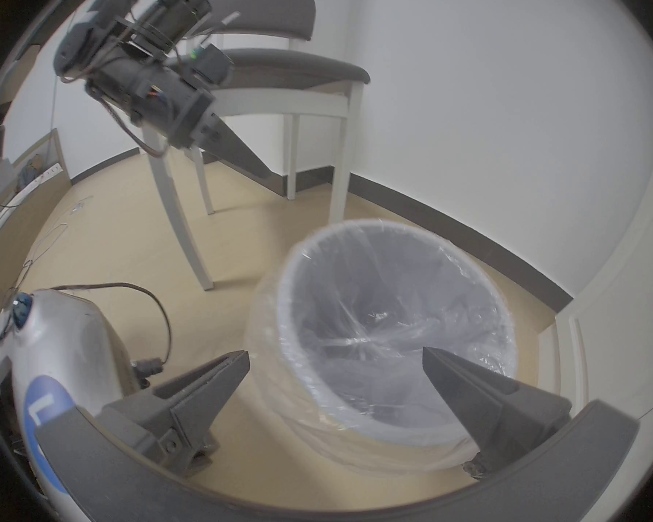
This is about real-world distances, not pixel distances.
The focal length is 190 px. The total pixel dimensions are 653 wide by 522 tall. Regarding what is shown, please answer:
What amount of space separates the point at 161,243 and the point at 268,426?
2.010ft

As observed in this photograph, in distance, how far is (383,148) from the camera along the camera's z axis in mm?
664

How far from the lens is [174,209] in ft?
0.863

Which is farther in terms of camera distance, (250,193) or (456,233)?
(250,193)

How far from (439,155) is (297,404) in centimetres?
79.8

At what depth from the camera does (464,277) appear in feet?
0.648

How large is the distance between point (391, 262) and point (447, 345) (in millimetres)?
130

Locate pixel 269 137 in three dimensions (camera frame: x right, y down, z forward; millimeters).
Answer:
(-233, -497, 663)

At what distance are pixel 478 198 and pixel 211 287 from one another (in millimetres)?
850

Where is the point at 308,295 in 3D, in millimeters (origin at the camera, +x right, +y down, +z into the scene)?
(-19, 35, 189)

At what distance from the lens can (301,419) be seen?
0.251 metres

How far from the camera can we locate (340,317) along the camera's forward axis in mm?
244

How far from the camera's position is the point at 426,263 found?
23.0 cm

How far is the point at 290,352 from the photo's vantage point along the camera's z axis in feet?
0.385

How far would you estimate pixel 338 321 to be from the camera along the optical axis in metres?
0.243

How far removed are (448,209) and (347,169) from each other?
47.8cm

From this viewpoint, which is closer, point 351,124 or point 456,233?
point 351,124

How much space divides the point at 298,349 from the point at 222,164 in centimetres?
138.0

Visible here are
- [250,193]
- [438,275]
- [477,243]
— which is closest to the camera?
[438,275]

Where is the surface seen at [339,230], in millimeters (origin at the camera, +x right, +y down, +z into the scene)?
(14, -35, 212)

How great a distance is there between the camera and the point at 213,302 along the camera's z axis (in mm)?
390

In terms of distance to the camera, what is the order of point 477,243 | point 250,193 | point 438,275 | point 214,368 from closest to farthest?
point 214,368 → point 438,275 → point 477,243 → point 250,193
